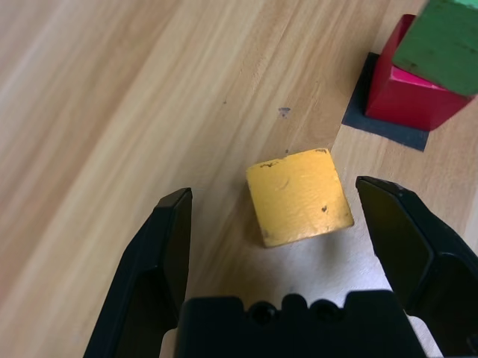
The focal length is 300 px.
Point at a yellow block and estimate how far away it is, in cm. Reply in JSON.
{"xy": [299, 201], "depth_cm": 12.9}
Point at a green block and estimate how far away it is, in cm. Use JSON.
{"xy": [437, 50], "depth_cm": 12.7}
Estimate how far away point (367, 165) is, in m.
0.170
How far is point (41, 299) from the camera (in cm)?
15.9
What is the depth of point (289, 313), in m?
0.060
